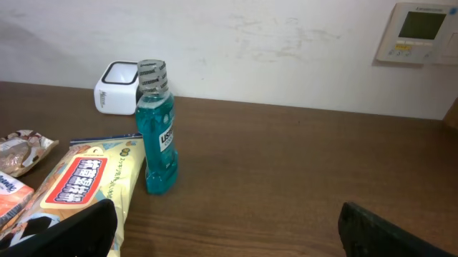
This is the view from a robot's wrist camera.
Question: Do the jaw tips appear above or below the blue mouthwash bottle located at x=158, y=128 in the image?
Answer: below

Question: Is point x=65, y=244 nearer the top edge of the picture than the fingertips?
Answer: no

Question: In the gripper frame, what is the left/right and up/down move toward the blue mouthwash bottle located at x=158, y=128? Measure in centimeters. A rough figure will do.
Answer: 8 cm to the left, 4 cm down

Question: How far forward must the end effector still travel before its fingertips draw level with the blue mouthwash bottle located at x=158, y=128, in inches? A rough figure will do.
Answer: 7 in

